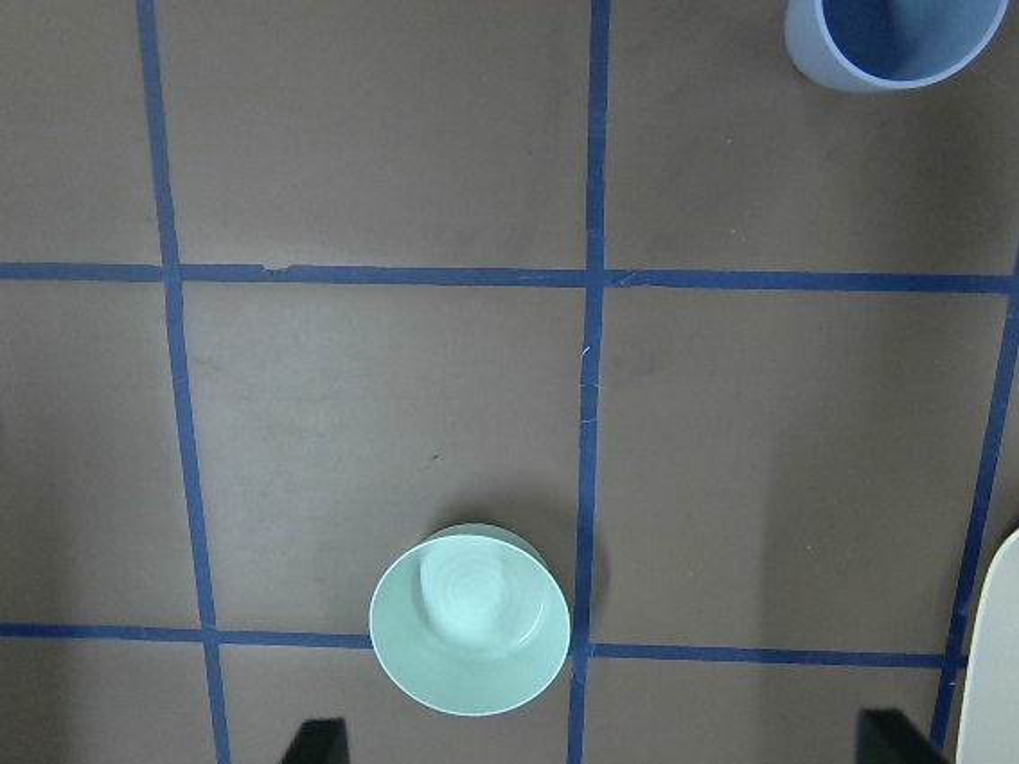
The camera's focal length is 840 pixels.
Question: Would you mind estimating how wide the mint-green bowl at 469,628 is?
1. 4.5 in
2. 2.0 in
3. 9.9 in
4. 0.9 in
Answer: 1

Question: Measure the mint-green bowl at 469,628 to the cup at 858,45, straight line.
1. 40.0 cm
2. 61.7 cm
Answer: 1

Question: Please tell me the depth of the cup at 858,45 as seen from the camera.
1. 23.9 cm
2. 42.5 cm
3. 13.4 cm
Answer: 2

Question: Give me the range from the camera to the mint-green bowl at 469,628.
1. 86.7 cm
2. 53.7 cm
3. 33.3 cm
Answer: 2

